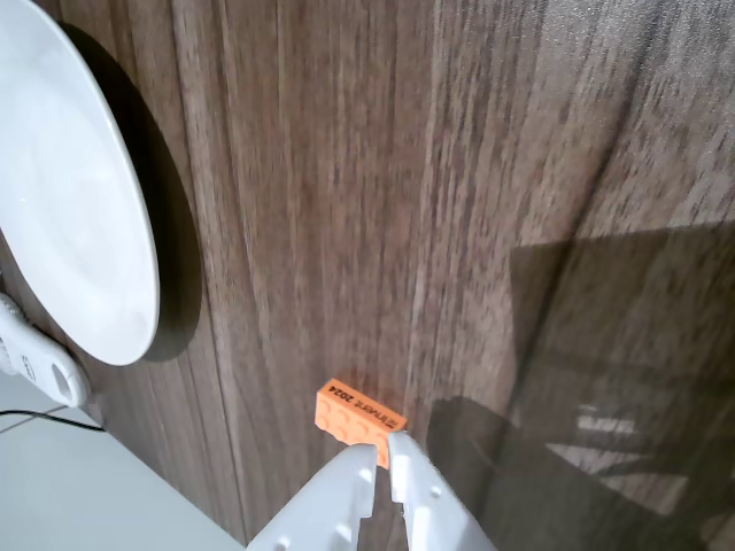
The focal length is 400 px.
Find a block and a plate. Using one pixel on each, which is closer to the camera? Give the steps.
Block: at (357, 410), depth: about 15.3 cm
Plate: at (68, 217), depth: about 25.2 cm
Depths: 15.3 < 25.2
Answer: block
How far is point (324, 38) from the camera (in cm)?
11.7
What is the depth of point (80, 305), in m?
0.273
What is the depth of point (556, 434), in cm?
11.7
